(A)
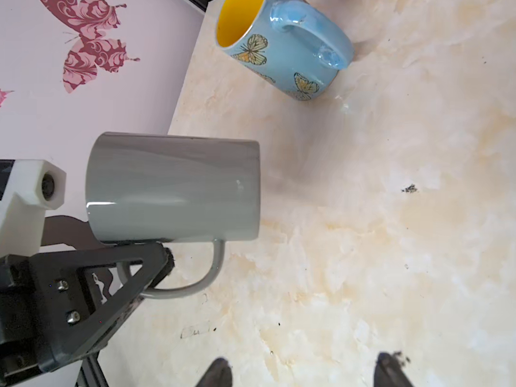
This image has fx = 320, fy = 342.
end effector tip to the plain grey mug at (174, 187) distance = 150 mm
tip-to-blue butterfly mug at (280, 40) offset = left by 14 mm / up by 67 mm / forward by 264 mm
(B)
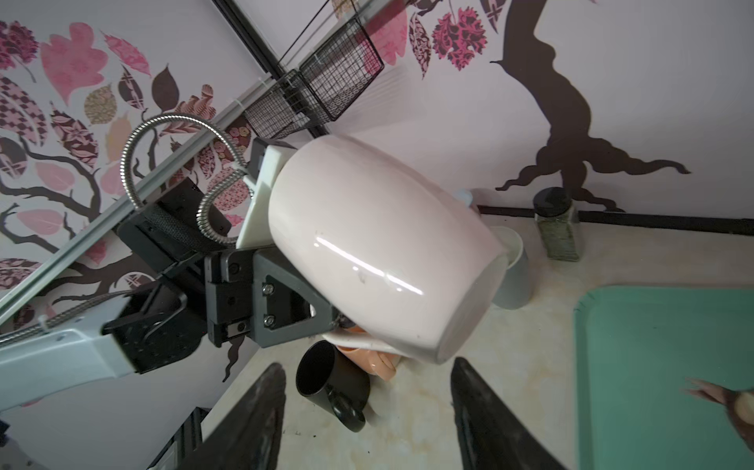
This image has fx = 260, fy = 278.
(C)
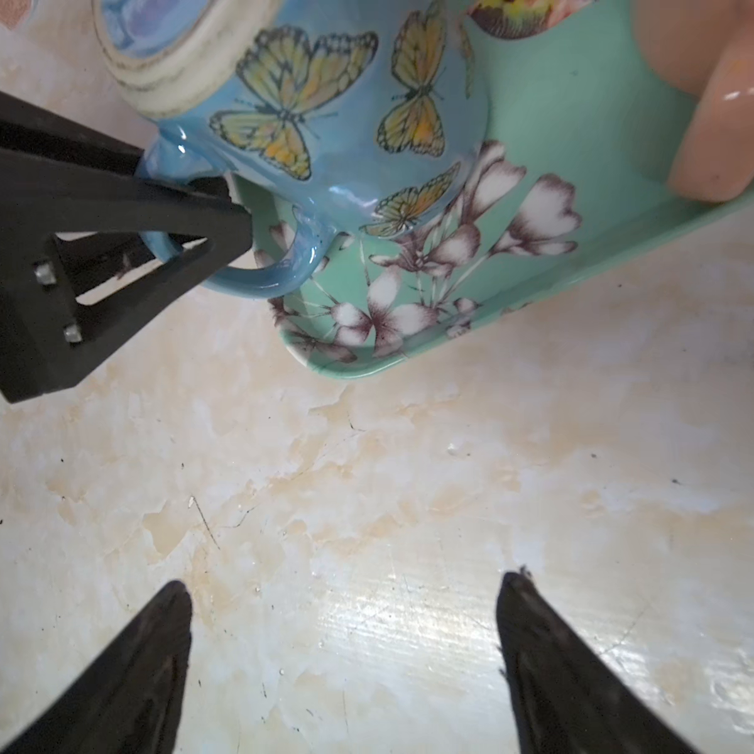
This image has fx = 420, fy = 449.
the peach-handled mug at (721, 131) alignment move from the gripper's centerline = right by 93 mm / up by 87 mm
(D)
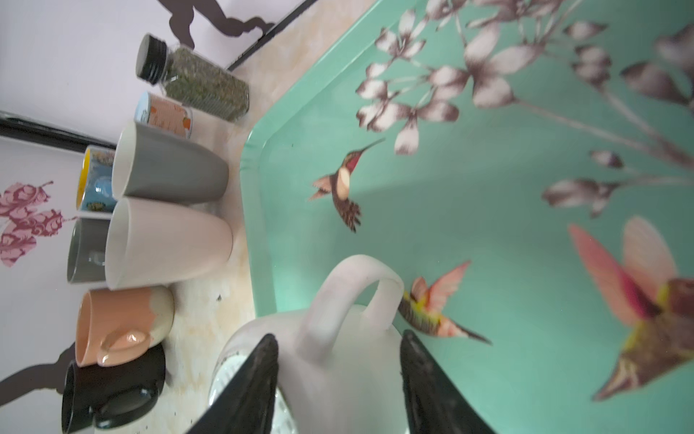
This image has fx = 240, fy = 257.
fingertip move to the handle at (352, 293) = right by 7 mm / up by 16 mm / forward by 9 mm
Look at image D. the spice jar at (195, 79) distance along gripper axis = 226 mm
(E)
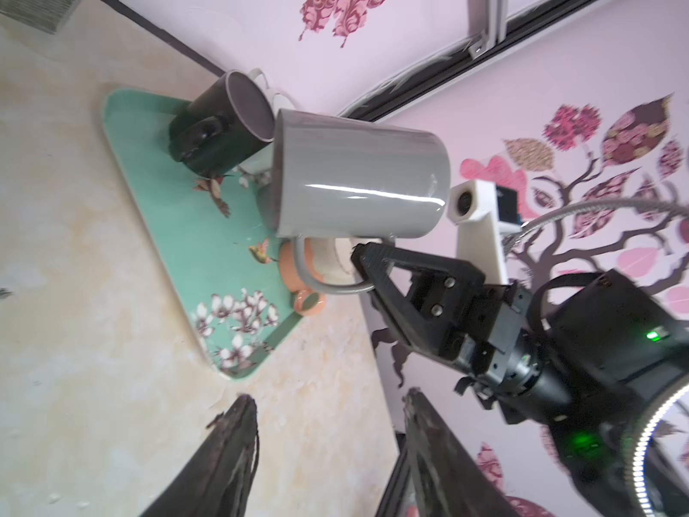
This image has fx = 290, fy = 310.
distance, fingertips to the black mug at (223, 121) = 284 mm
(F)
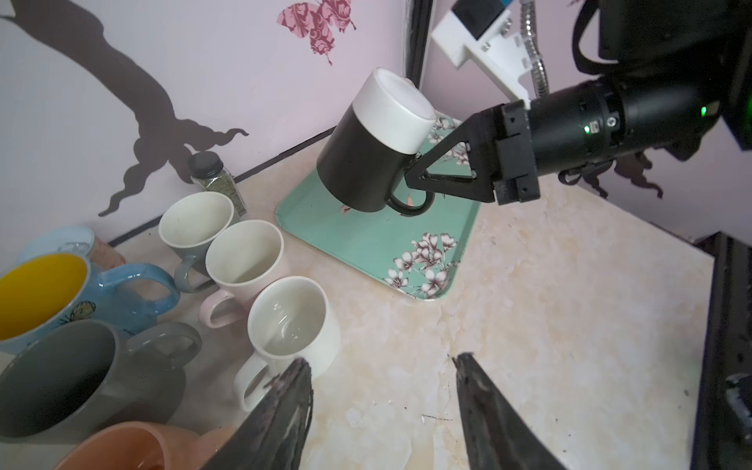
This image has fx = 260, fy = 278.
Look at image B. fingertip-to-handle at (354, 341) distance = 63 mm
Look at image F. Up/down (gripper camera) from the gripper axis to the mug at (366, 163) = up
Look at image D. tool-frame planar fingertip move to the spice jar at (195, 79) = left by 146 mm / up by 84 mm
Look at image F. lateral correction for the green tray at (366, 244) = left by 17 mm
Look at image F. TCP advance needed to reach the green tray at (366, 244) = 305 mm
